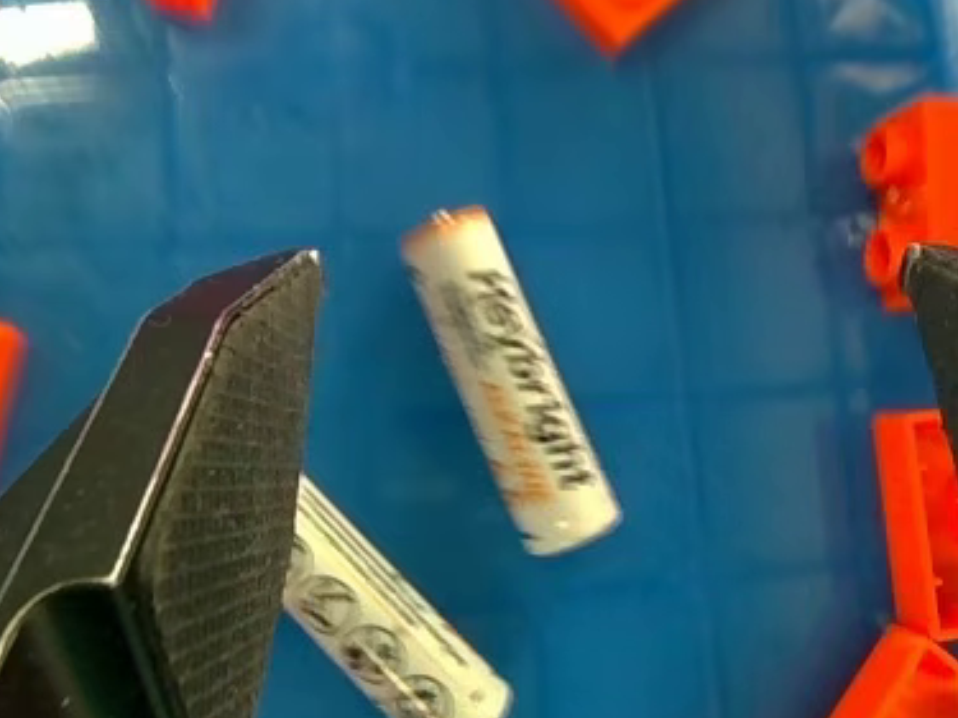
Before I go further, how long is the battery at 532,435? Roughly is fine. 5 cm.
